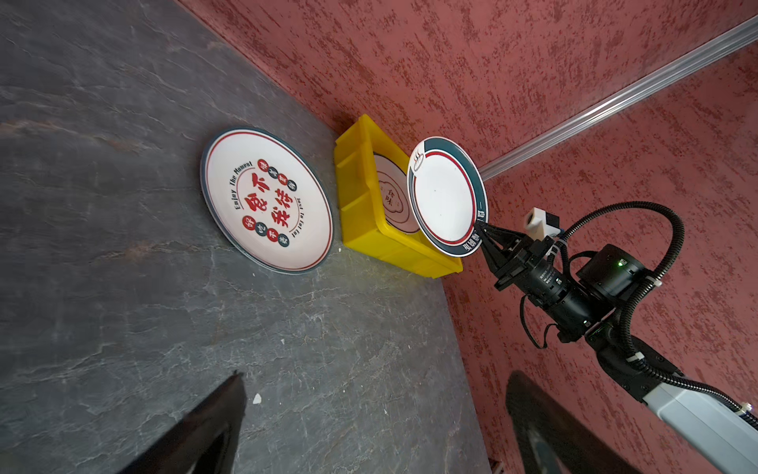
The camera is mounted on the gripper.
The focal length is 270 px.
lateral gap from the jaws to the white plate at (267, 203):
5.7 in left
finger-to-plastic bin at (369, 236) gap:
13.9 in
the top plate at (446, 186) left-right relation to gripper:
right
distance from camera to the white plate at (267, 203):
14.3 in
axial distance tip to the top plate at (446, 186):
14.4 in
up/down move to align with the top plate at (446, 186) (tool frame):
1.7 in down
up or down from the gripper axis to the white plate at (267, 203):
down
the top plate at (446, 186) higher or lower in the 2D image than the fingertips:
higher
